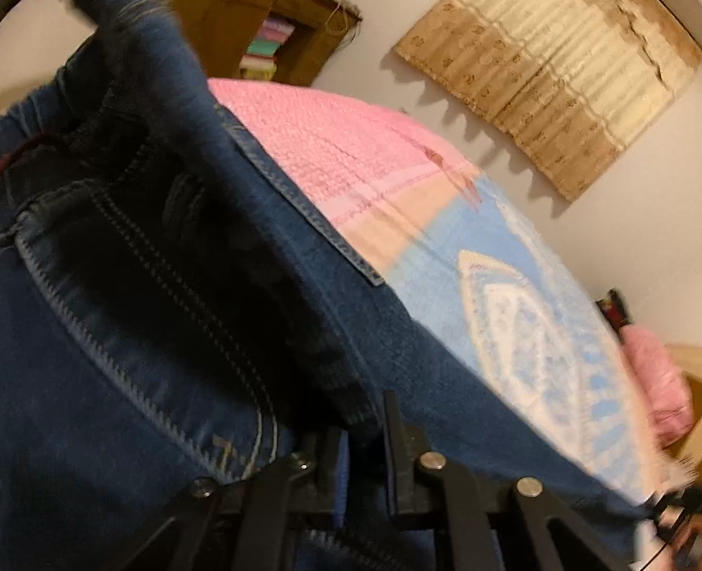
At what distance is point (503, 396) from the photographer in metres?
0.230

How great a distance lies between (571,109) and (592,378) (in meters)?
1.830

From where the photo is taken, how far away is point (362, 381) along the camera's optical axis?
4.24 inches

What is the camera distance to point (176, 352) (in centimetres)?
10.6

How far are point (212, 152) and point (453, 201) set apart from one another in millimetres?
403

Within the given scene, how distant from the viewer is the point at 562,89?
1.352 meters

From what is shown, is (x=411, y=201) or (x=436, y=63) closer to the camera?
(x=411, y=201)

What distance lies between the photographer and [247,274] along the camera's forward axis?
115mm

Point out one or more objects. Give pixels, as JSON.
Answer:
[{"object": "wooden bookshelf", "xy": [268, 38]}, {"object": "pink pillow", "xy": [658, 381]}, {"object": "curtain", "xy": [550, 68]}]

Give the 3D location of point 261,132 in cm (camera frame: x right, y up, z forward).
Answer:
(-7.3, 12.6, 22.9)

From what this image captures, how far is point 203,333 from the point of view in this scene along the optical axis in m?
0.116

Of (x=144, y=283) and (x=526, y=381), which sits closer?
(x=144, y=283)

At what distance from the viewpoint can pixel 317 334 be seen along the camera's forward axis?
111 mm

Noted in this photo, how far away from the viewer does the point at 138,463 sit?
0.242 ft

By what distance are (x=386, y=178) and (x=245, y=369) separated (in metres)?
0.260

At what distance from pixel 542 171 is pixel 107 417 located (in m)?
2.209

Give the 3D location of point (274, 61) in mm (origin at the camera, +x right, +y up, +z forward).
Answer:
(-473, 1381, 1532)

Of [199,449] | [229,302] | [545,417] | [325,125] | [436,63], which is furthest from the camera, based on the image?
[436,63]
